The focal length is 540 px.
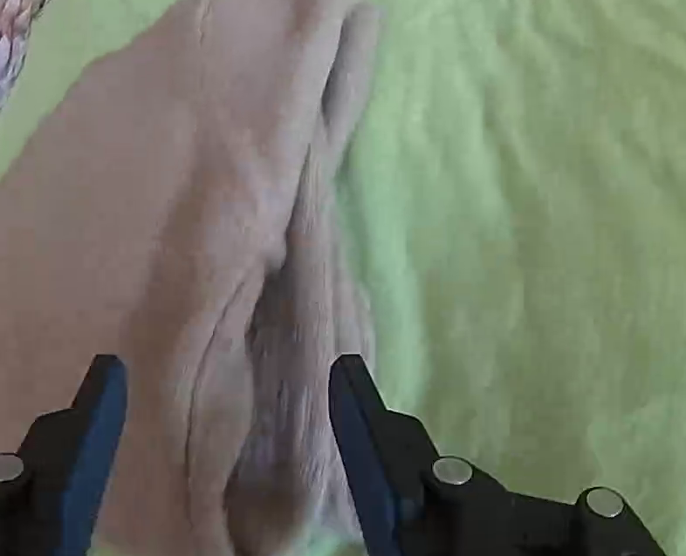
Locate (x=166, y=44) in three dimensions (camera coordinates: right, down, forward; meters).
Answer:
(-0.091, -0.125, 0.256)

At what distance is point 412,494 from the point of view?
0.263 feet

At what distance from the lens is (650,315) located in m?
0.139

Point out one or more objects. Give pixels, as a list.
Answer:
- garment [142,248]

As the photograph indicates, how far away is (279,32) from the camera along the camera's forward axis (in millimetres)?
222

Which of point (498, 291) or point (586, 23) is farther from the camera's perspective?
point (586, 23)

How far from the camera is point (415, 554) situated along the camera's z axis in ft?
0.239

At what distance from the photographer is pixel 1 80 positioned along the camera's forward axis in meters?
0.541

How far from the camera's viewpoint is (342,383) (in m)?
0.113

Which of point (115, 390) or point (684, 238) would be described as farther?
point (684, 238)

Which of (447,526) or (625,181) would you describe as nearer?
(447,526)

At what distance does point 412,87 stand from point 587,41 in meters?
0.086

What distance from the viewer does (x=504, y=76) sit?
0.218 m

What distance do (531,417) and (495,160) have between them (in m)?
0.100

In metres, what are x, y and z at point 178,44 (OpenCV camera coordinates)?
(-0.082, -0.122, 0.249)

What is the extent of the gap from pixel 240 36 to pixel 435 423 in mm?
189

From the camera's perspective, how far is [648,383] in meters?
0.131

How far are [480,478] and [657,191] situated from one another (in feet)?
0.400
